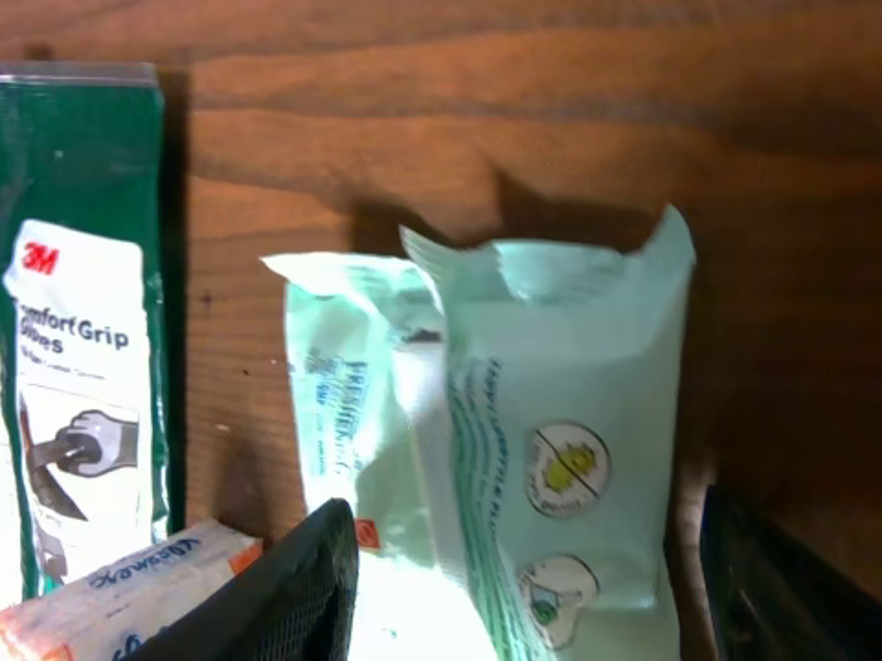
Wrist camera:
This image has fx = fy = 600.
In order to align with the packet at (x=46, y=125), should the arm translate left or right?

left

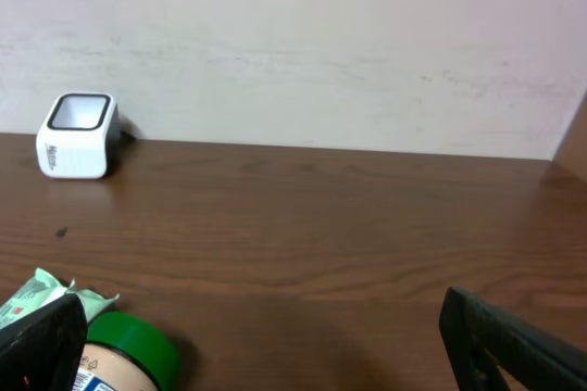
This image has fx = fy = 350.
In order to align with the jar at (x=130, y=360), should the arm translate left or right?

left

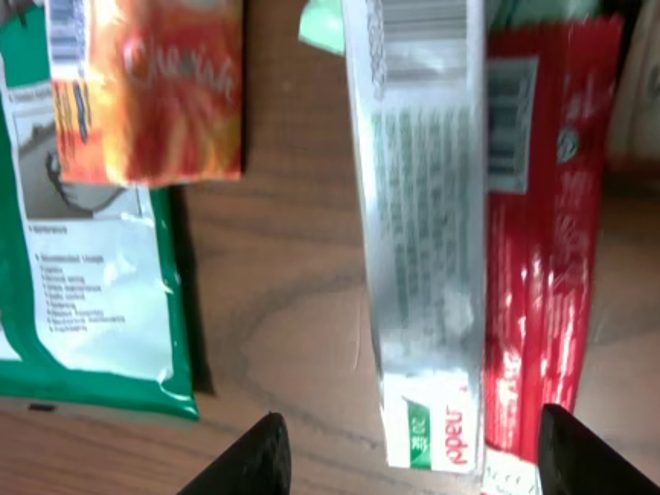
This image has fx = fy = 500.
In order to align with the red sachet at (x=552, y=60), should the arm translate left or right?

right

